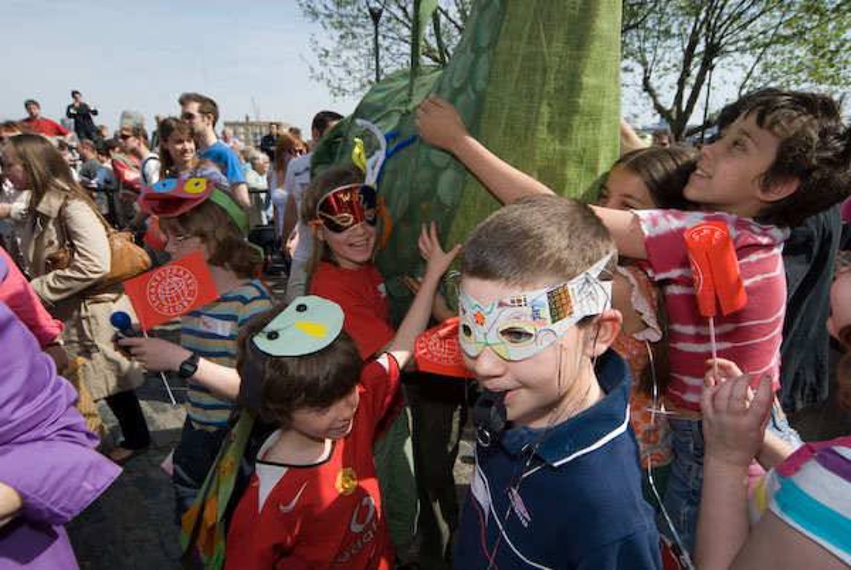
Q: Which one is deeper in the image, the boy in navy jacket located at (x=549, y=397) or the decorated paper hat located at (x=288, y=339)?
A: Between the decorated paper hat located at (x=288, y=339) and the boy in navy jacket located at (x=549, y=397), the one lying at greater depth is the decorated paper hat.
